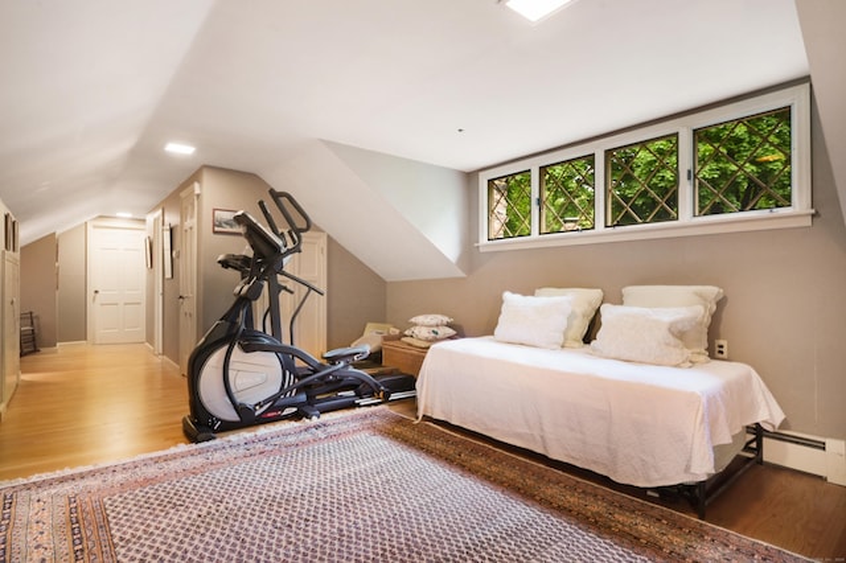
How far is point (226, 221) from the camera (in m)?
4.520
